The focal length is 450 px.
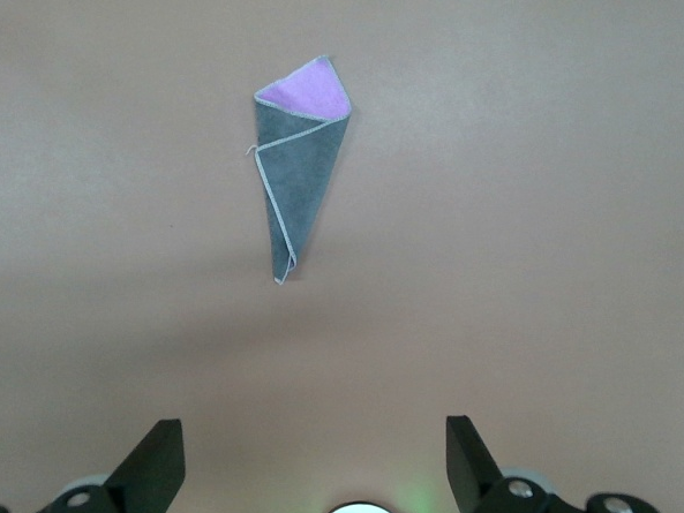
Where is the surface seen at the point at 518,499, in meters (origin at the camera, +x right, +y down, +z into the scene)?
(0.040, 0.055, 0.099)

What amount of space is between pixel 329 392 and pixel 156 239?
1.134 feet

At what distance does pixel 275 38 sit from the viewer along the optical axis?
59.3cm

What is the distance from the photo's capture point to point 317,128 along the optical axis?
0.61m

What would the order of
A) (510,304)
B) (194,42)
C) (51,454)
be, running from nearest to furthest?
(194,42), (510,304), (51,454)

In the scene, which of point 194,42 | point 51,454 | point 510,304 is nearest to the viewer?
point 194,42

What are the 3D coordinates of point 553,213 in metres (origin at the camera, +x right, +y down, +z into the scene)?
(0.301, -0.061, 0.631)

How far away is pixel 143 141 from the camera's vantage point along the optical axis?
62.1 cm

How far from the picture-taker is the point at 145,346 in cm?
67.9

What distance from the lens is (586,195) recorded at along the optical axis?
2.049 feet

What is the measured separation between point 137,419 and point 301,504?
29.9cm

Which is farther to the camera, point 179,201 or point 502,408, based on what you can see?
point 502,408

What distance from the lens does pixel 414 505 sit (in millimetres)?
726

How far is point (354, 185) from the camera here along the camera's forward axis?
62.9 centimetres

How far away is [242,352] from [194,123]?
0.34m

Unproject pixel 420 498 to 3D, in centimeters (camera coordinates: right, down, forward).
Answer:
(12.9, 39.8, 72.4)

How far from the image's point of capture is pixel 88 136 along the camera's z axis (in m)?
0.62

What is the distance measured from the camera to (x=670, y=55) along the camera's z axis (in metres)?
0.59

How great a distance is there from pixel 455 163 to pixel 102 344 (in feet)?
1.93

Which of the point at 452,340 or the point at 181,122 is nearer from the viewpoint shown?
the point at 181,122

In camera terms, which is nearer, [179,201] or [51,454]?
[179,201]

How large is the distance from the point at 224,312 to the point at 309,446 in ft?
0.84

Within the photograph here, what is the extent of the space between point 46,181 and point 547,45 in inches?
28.13
